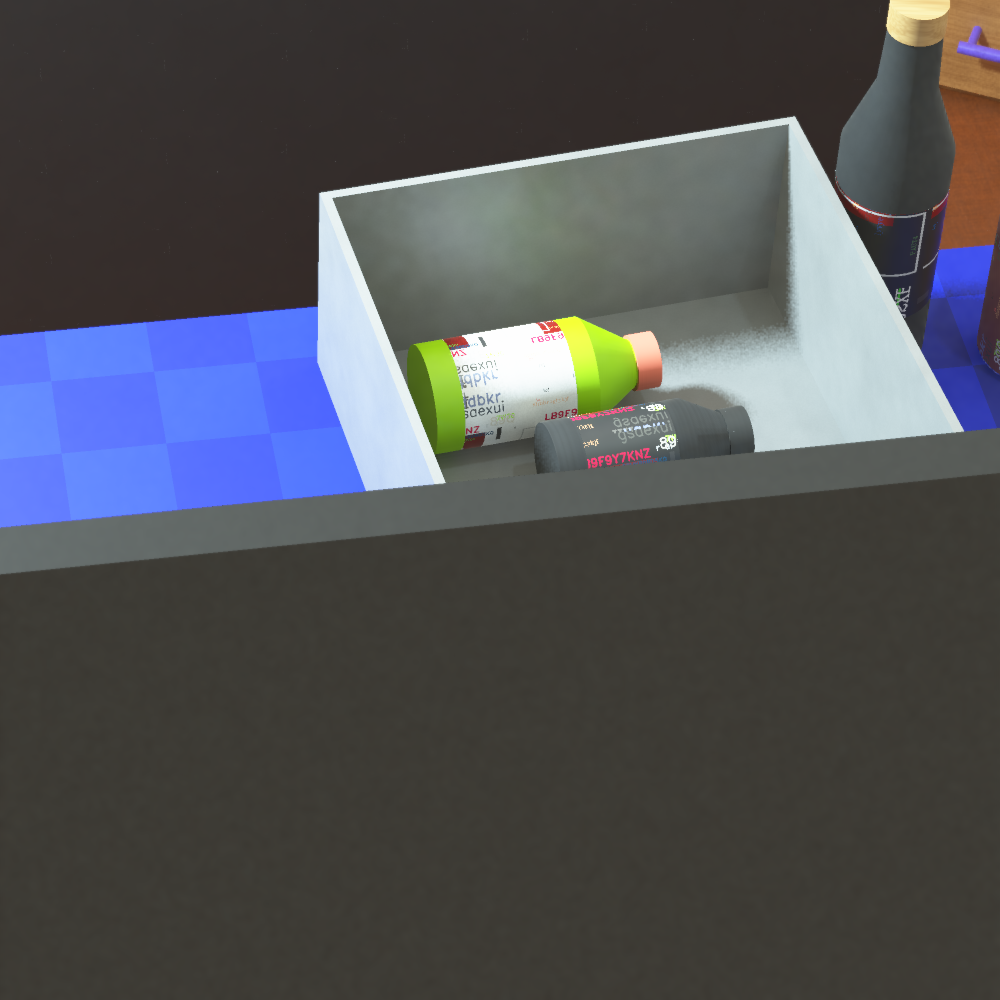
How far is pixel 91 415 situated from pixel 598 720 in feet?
2.531

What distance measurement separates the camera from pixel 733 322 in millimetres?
2046

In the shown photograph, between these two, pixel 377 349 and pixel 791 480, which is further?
pixel 377 349

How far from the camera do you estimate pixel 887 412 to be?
1913 mm

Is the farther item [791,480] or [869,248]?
[869,248]

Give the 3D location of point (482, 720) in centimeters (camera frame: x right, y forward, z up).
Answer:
(-0.6, 124.6, -7.3)

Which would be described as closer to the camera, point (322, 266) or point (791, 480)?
point (791, 480)

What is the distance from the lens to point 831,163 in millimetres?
2521

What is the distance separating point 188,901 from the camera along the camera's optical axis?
1286mm

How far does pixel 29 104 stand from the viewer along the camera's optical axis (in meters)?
2.360

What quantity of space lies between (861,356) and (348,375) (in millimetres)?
265

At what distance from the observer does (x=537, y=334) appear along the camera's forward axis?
194.7 centimetres

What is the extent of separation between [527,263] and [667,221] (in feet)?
0.259

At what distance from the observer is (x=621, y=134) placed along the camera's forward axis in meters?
2.468

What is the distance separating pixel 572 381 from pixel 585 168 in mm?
115

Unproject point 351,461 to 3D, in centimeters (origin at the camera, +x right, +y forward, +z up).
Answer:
(-7.8, 196.2, 2.0)

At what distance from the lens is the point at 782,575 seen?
4.006 ft
